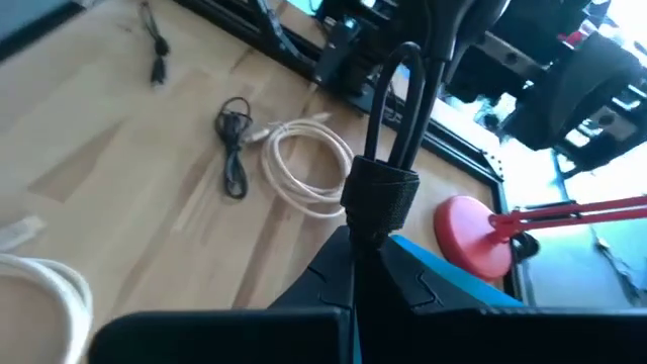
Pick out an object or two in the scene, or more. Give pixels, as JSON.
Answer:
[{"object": "black strapped cable", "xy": [380, 192]}]

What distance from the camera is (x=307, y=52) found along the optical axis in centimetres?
59.1

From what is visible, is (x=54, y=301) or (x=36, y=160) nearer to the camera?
(x=54, y=301)

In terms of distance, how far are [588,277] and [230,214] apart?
293.7 centimetres

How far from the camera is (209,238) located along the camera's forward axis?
0.358m

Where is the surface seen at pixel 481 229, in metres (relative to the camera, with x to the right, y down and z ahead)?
(0.252, 0.078, 0.545)

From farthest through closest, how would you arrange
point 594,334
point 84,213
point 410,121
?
point 84,213 > point 410,121 > point 594,334

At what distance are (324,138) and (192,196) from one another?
21.7 cm

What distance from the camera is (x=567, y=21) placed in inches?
6.90

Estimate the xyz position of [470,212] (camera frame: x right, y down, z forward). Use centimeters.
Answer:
(23.7, 5.1, 55.3)

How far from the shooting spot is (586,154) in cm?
19.6

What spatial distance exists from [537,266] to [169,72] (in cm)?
245.3

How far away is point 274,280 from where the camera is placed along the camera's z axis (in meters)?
0.369

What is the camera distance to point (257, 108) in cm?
48.4

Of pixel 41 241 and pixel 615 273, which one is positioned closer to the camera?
pixel 41 241

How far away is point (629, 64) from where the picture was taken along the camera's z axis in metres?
0.157

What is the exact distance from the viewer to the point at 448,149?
0.652 meters

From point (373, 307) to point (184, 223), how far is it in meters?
0.317
